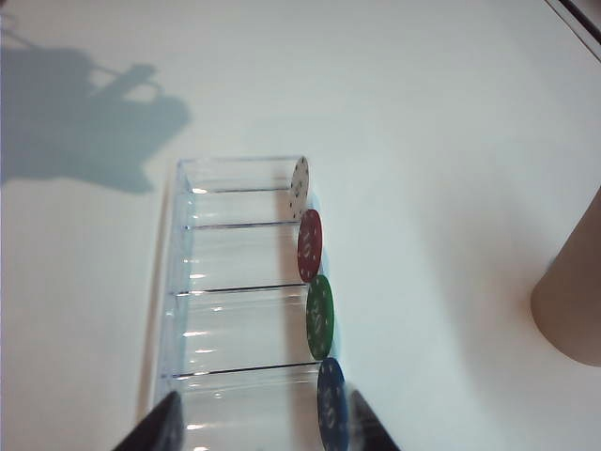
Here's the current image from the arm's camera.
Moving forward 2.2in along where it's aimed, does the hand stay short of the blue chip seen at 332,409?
No.
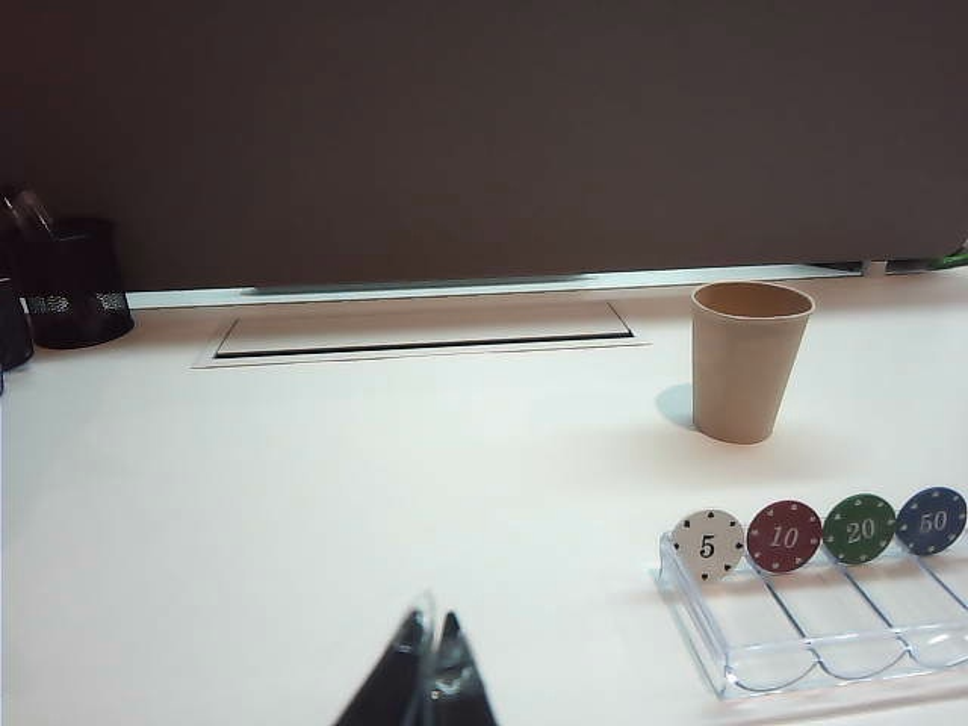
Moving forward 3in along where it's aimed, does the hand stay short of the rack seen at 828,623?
Yes.
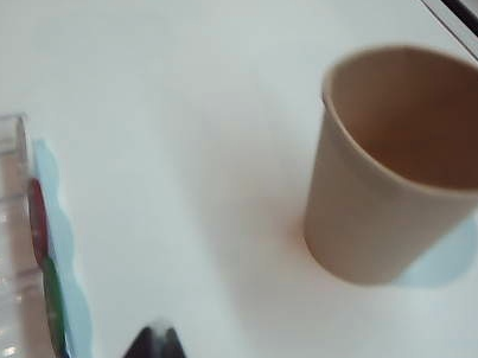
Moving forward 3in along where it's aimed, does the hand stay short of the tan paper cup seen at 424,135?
Yes.
